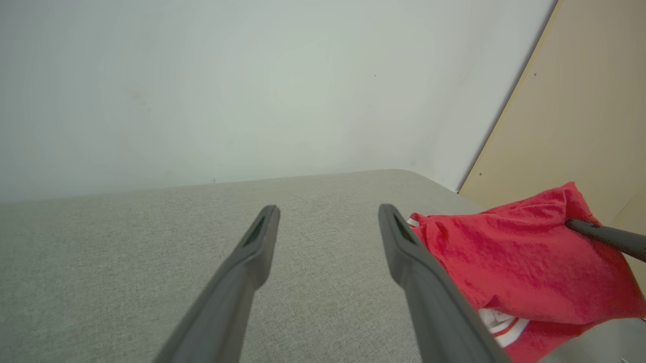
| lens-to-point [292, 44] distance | 52.0 cm |
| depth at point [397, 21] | 64.3 cm |
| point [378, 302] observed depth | 22.3 cm |
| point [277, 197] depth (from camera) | 35.6 cm |
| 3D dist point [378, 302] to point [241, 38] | 50.6 cm |
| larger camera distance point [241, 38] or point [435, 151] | point [435, 151] |
